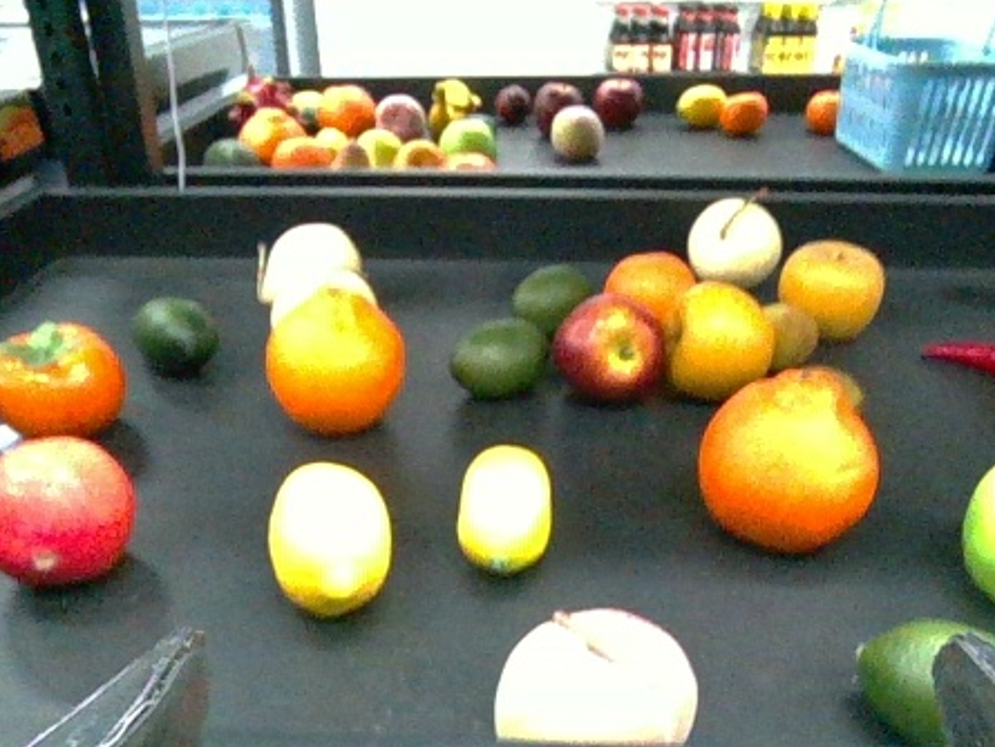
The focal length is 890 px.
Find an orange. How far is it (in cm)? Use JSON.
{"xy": [788, 464], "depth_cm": 49.1}
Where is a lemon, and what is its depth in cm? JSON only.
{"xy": [329, 526], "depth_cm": 46.0}
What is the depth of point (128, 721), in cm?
8.1
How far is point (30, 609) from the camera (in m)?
0.48
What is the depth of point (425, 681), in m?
0.43
